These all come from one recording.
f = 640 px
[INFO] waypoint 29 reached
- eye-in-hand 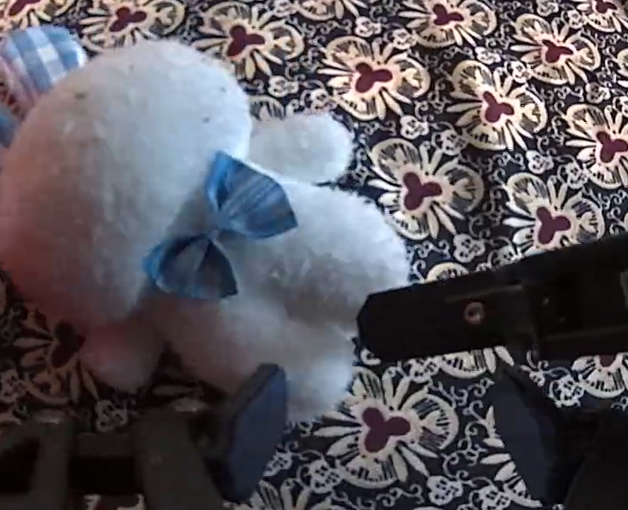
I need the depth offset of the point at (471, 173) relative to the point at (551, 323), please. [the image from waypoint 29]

~129 millimetres

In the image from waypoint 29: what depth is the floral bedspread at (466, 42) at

~242 millimetres

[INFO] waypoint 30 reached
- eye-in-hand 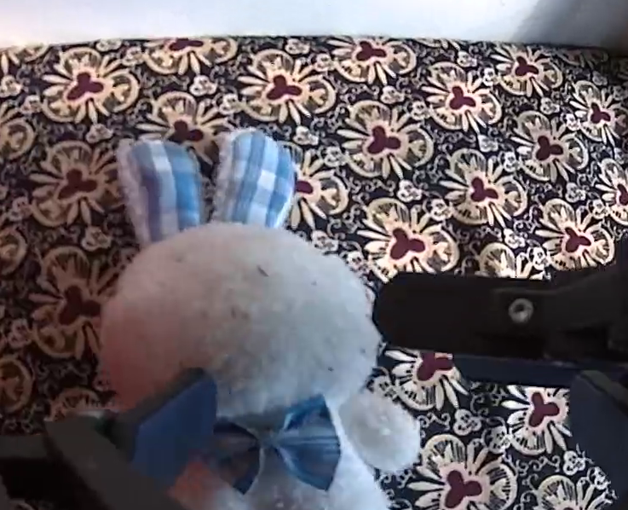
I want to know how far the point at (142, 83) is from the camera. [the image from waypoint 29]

~149 millimetres

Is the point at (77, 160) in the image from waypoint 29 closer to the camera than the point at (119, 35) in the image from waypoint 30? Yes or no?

Yes

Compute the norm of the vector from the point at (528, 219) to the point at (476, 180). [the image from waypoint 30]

~30 millimetres

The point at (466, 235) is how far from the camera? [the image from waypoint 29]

~216 millimetres

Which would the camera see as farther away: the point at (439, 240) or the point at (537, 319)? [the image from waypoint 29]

The point at (439, 240)

